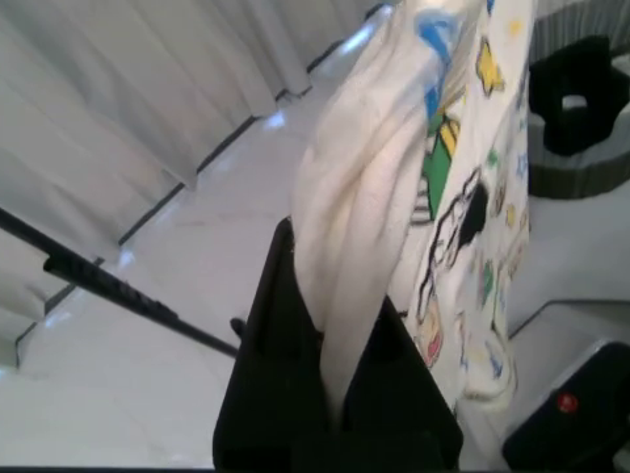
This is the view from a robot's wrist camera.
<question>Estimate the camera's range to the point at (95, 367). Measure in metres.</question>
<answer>1.292 metres</answer>
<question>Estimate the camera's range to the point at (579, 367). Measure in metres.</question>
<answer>0.723 metres</answer>
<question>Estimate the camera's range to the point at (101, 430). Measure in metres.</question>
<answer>1.189 metres</answer>
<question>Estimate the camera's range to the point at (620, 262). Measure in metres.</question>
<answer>1.018 metres</answer>
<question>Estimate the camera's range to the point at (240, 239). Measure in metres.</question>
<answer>1.357 metres</answer>
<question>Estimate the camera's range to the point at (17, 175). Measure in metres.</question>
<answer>1.121 metres</answer>
